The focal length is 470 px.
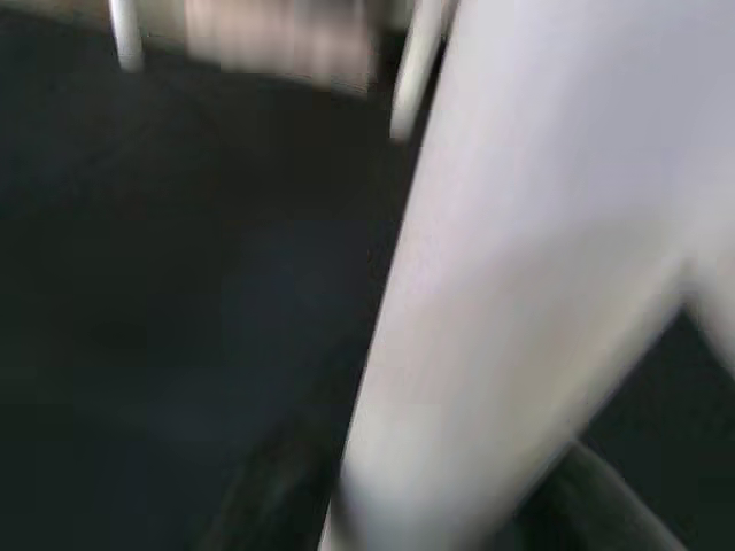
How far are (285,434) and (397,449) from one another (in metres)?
0.02

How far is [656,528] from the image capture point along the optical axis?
0.199 ft

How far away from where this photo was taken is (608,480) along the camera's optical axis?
0.07 m

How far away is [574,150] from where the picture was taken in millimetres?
57

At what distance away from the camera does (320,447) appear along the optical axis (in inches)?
2.85

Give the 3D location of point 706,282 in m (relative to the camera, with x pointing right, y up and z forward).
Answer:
(0.046, -0.002, 0.064)

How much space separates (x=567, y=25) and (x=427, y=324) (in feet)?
0.13

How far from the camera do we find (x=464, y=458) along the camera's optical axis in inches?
2.36

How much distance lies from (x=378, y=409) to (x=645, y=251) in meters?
0.04

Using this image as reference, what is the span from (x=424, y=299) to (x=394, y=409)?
0.02 meters

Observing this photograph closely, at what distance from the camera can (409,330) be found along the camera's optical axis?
6.4cm

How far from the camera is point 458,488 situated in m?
0.06

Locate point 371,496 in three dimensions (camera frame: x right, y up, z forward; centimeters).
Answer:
(0.1, -3.3, 6.9)

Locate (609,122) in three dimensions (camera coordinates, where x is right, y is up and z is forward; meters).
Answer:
(0.029, 0.018, 0.055)

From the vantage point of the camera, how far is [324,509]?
0.231 feet

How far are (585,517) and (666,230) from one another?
0.04 meters

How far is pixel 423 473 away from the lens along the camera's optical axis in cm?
6.2

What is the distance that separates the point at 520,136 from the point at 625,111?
0.040 ft
